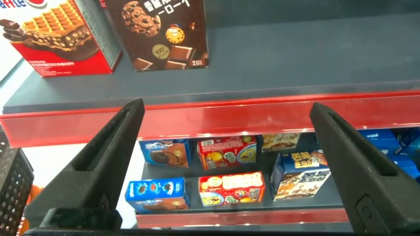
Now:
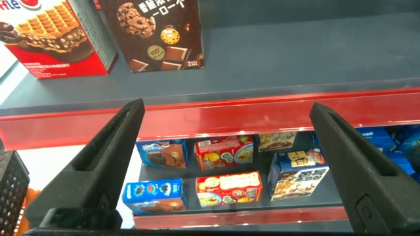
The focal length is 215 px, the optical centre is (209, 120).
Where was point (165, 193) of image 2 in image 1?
[168, 192]
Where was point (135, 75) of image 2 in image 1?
[139, 73]
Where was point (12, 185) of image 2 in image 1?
[17, 182]
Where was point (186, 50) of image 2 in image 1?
[190, 49]
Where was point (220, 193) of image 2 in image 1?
[223, 193]
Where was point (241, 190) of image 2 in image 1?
[244, 190]
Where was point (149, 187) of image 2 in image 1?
[151, 185]
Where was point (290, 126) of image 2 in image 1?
[293, 127]
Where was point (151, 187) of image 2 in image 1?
[153, 185]
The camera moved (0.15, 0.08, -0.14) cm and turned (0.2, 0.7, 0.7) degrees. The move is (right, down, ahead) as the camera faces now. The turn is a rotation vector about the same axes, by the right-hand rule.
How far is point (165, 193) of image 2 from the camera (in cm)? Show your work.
In image 1: (168, 192)
Lens distortion: small
Corrected for the turn = (168, 192) rotated by (-0.2, -0.7, -0.7) degrees = (166, 194)
Shift in x = 166 - 165 = 1 px, too small to triangulate
Estimated depth ≈ 45.6 cm
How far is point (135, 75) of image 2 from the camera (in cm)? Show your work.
In image 1: (139, 73)
Lens distortion: small
Corrected for the turn = (139, 73) rotated by (-0.2, -0.7, -0.7) degrees = (136, 74)
Shift in x = 136 - 135 = 1 px, too small to triangulate
Estimated depth ≈ 24.3 cm
